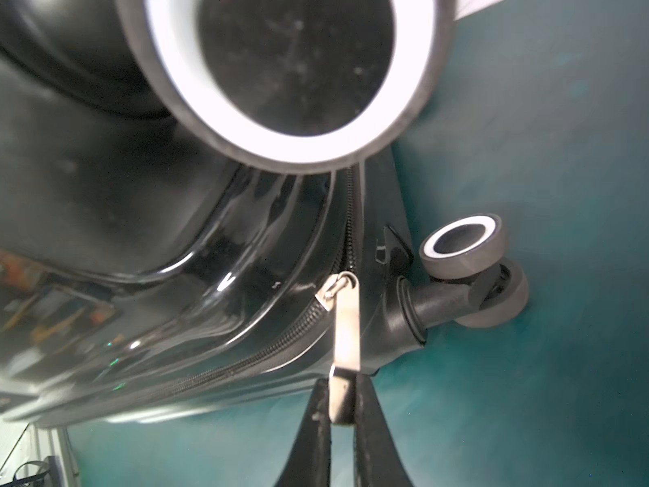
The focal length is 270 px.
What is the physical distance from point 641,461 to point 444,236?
0.445 feet

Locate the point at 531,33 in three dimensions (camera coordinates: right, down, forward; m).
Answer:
(0.227, -0.215, 0.292)

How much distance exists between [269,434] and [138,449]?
222 mm

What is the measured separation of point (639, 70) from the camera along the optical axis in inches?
8.28

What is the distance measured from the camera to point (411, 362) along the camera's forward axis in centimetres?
21.2

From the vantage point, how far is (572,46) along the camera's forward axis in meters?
0.255

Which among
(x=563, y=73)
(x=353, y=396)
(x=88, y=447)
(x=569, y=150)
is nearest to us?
(x=353, y=396)

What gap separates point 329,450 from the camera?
68 millimetres

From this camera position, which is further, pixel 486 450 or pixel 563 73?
pixel 563 73

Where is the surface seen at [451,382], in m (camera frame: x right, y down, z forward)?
(0.089, 0.091, 0.190)

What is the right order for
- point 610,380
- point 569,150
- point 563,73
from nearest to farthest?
1. point 610,380
2. point 569,150
3. point 563,73

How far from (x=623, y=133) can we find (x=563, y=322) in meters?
0.144

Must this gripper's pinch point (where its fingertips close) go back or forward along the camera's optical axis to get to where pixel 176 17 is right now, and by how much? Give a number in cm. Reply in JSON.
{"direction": "back", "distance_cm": 4.7}

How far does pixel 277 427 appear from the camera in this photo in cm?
25.3

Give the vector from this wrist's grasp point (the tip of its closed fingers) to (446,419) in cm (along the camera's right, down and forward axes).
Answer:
(7.6, 6.0, 8.8)

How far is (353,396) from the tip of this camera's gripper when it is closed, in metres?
0.012

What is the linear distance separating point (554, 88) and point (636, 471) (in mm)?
271

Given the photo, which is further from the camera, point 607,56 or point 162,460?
point 162,460

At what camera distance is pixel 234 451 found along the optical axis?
26.8 cm

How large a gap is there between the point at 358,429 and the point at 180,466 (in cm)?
33.7

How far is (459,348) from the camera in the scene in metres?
0.197

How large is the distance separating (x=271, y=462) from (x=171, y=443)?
158 mm

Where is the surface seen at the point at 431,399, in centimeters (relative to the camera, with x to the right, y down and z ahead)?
(7.6, 10.3, 19.3)

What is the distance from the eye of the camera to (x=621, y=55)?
0.735 feet

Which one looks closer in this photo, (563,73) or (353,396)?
(353,396)

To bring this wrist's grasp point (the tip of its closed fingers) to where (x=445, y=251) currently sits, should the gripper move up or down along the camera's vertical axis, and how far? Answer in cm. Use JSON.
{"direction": "up", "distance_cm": 4.6}

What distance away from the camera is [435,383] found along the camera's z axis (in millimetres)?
196
